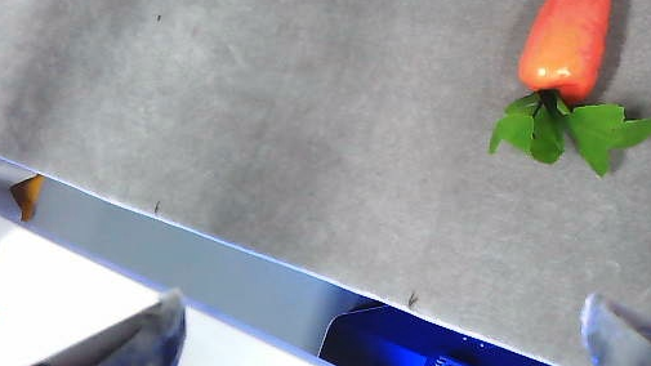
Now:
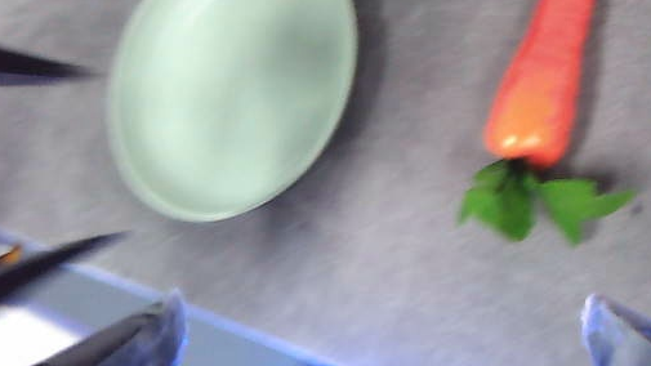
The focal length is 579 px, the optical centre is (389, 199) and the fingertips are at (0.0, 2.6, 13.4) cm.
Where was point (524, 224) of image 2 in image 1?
[553, 151]
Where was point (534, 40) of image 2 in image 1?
out of view
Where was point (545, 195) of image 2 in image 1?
[575, 125]
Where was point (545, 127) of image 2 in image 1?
[577, 60]
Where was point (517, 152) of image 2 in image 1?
[548, 84]
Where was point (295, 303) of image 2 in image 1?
[325, 233]
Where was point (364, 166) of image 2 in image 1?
[396, 106]
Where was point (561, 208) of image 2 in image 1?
[589, 138]
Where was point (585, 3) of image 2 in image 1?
out of view
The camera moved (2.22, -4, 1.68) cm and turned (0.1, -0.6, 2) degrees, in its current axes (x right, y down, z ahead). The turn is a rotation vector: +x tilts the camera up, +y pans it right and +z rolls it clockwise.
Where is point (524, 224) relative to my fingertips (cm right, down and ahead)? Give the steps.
Same point in image 1: (553, 151)
Lens distortion: small
Corrected for the turn = (553, 151) rotated by (-0.1, 0.6, -2) degrees = (558, 146)
Shift in y = 146 - 224 = -78 px
Pixels from centre = 146 - 199 = -53 px
Depth = (focal length * move down - pixels from centre * move ahead) / shift = (579 * (-4) - (-53) * 1.68) / (-78) = (-2316 - (-89.04)) / (-78) = -2226.96 / (-78) = 28.6 cm
Right of the camera = (x - centre x) * depth / focal length = (524 - 389) * 28.6 / 579 = 6.7 cm
Down from the camera = (y - centre y) * depth / focal length = (224 - 199) * 28.6 / 579 = 1.2 cm
Offset = (right, down, depth) - fingertips = (6.7, 1.2, 28.6) - (0.0, 2.6, 13.4) = (6.7, -1.4, 15.2) cm
Between the fingers? no
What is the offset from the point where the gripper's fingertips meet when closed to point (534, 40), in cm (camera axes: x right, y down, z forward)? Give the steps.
Same point in image 1: out of view, so can't triangulate
Estimated depth ~ 30.1 cm
Right of the camera = (x - centre x) * depth / focal length = (534 - 389) * 30.1 / 579 = 7.5 cm
Down from the camera = (y - centre y) * depth / focal length = (40 - 199) * 30.1 / 579 = -8.3 cm
Offset = (right, down, depth) - fingertips = (7.5, -8.3, 30.1) - (0.0, 2.6, 13.4) = (7.5, -10.9, 16.7) cm
Between the fingers? no
